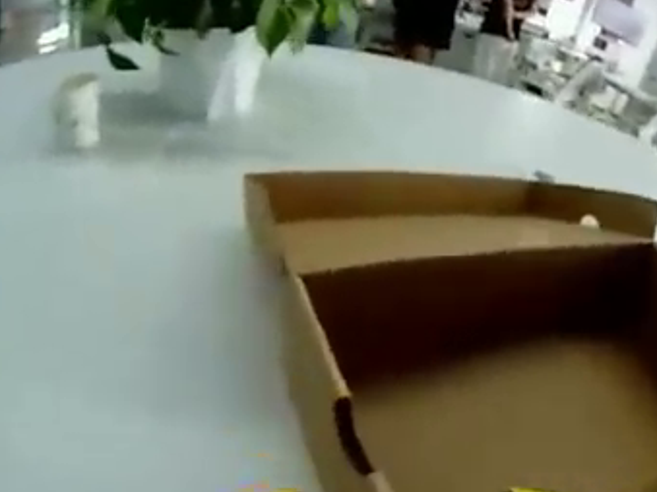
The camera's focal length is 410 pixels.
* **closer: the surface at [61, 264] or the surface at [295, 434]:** surface at [295, 434]
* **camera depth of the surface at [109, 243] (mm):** 313
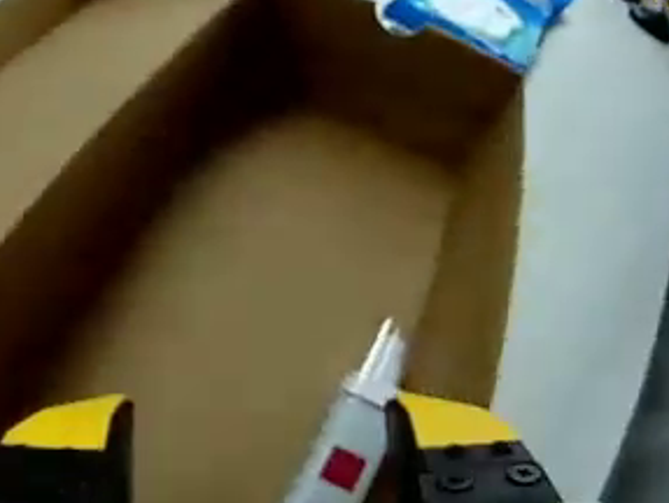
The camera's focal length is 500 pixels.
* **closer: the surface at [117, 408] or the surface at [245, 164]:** surface at [117, 408]
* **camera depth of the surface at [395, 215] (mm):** 279
